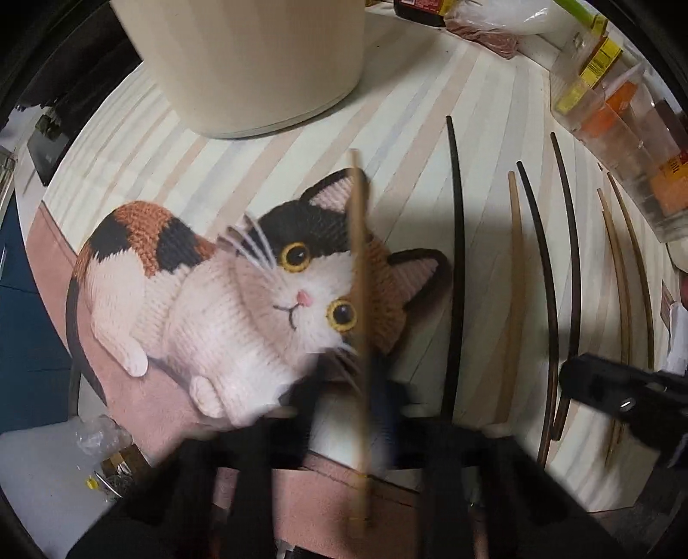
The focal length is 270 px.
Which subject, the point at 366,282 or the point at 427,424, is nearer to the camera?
the point at 427,424

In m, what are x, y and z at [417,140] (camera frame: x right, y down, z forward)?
(0.045, -0.097, 0.144)

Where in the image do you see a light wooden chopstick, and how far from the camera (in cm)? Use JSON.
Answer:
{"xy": [359, 326], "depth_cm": 12.8}

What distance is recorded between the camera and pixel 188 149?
0.480 ft

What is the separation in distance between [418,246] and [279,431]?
10.9 cm

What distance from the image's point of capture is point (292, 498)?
0.115 m

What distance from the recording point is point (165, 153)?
0.147m

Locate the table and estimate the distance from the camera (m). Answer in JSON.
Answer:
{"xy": [409, 107], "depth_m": 0.149}

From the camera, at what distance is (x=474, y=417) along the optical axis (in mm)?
121

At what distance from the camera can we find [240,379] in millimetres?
124

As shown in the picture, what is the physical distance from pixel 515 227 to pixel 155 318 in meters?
0.229

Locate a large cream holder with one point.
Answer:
[241, 59]

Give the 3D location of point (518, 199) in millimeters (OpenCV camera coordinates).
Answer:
(113, -61, 139)

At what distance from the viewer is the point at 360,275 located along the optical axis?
13.2 centimetres

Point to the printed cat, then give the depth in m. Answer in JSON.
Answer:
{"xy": [241, 296], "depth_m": 0.131}

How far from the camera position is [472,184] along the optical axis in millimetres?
140

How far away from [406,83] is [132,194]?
0.749ft

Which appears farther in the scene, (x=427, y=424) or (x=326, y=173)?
(x=326, y=173)

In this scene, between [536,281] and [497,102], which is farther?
[497,102]

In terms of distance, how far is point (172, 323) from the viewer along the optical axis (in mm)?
129

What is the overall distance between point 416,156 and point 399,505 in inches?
8.23
